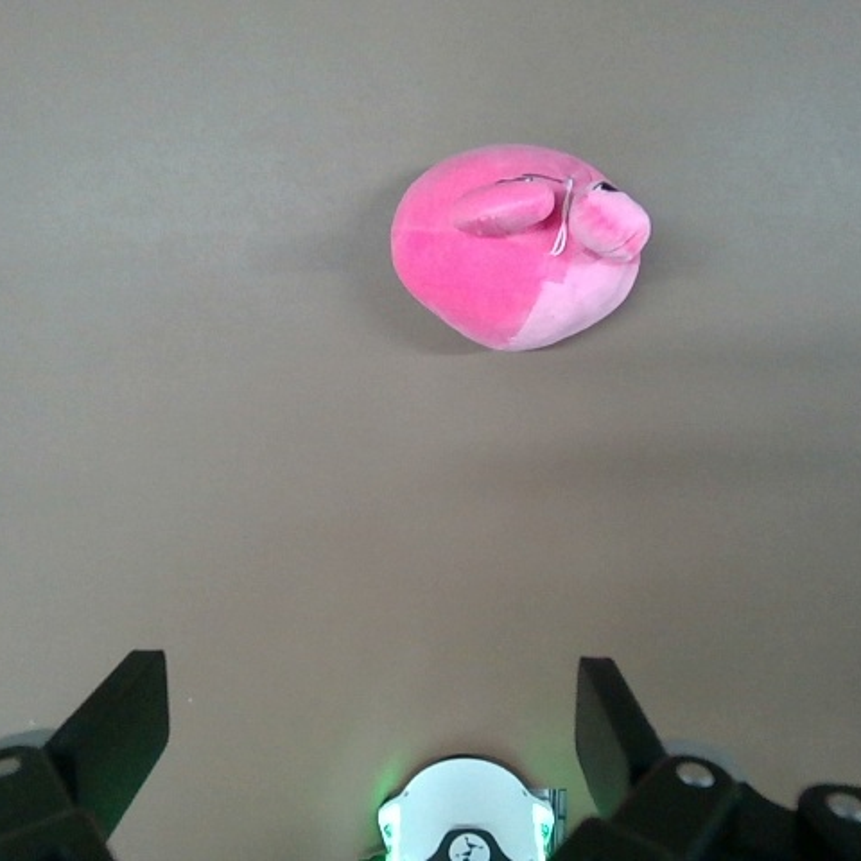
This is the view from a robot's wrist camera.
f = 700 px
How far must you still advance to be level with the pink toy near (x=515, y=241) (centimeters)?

38.0 centimeters

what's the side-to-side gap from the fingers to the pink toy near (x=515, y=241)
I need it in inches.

Right by 3.3 inches

